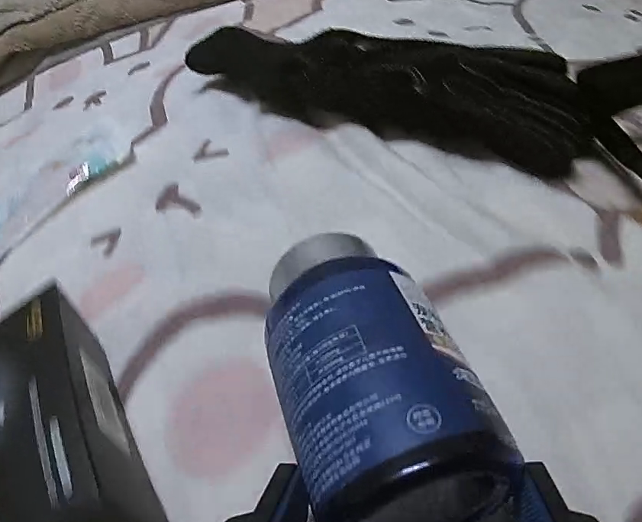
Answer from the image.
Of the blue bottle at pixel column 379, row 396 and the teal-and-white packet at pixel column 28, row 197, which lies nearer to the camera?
blue bottle
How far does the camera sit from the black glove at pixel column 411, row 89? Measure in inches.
9.7
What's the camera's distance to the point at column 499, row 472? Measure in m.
0.087
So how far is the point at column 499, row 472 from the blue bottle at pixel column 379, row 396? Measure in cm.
3.1
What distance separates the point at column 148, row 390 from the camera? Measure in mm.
170
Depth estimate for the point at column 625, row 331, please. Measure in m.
0.151
